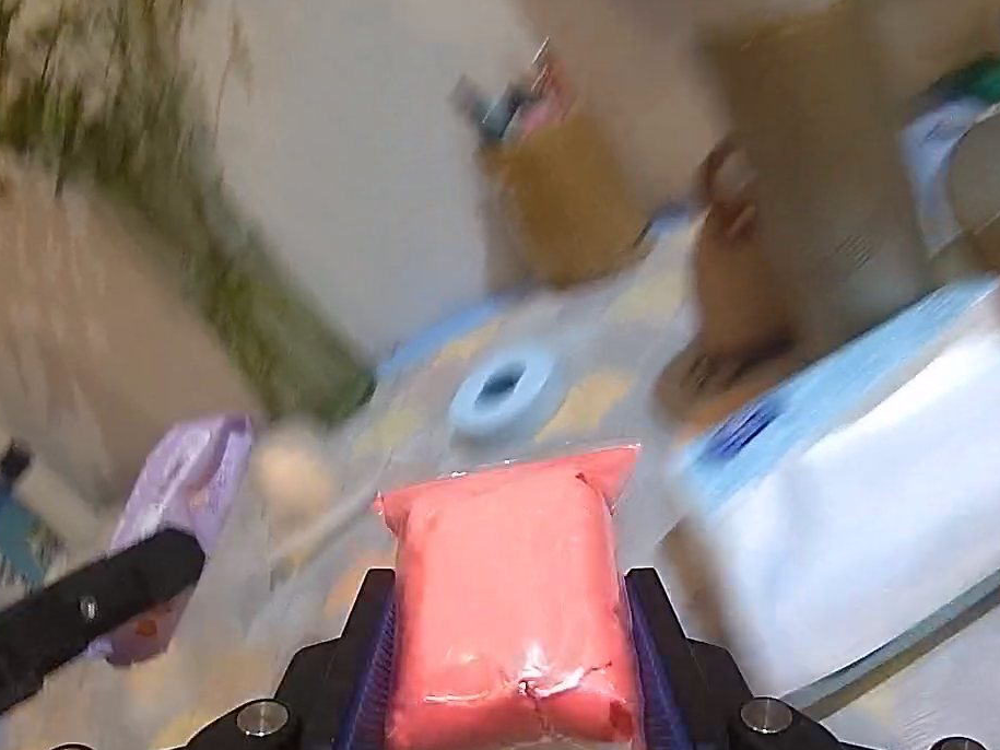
Someone says the white tissue pack is nearer to the camera than the blue tape roll. Are they right?
=> Yes
In image pixel coordinates, with x growing rightward, does the white tissue pack have a smaller x value than the blue tape roll?
=> No
Suppose the white tissue pack and the blue tape roll were aligned directly in front of the lens, one behind the other. Which would hide the other, the white tissue pack or the blue tape roll?
=> The white tissue pack
To approach the white tissue pack from the side away from the blue tape roll, do I come in from the right or left, in the camera view?
=> Right
